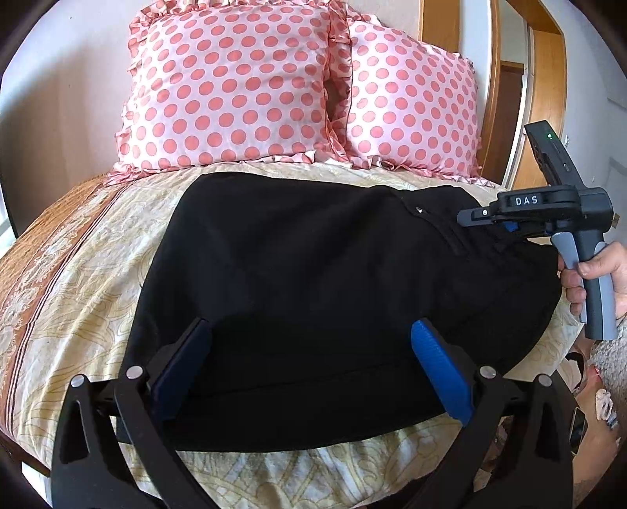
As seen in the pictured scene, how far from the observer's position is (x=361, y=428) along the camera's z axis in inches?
3.33

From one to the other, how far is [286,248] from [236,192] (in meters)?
0.08

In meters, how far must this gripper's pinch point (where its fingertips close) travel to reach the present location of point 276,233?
0.07

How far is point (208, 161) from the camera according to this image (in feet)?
1.30

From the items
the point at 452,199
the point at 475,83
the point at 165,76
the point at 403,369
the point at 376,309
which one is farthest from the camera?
the point at 475,83

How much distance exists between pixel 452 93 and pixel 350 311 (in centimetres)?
60.2

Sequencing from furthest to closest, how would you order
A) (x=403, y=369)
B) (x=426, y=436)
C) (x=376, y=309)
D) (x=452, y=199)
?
1. (x=452, y=199)
2. (x=376, y=309)
3. (x=403, y=369)
4. (x=426, y=436)

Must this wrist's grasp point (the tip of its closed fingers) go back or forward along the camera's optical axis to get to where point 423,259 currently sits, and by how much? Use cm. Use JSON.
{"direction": "forward", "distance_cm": 3.7}

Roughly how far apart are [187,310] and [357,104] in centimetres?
52.8

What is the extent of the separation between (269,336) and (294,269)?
0.04 meters

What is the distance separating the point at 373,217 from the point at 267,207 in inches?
3.49

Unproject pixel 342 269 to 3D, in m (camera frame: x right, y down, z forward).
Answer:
(0.019, 0.008, 0.151)

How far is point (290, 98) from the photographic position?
390mm

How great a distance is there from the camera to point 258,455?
0.07m

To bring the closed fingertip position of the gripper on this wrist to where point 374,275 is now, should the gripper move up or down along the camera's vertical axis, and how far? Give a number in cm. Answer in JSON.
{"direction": "up", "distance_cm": 2.3}

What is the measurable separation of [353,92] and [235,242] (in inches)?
19.23

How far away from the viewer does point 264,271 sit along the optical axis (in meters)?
0.14

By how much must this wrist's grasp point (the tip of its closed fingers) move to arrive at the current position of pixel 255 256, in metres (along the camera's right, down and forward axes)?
(-0.036, -0.035, 0.018)

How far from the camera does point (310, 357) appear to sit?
0.362 ft

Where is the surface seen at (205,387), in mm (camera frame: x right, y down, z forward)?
(-50, 61, 92)

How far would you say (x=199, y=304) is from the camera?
0.12 m

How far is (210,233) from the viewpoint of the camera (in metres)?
0.16

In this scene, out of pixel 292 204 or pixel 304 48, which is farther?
pixel 304 48

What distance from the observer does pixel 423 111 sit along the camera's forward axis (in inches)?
16.46

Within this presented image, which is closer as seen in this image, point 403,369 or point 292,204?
point 403,369

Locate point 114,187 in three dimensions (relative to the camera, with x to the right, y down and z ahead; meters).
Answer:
(-0.366, -0.128, 0.319)

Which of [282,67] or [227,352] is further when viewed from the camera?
[282,67]
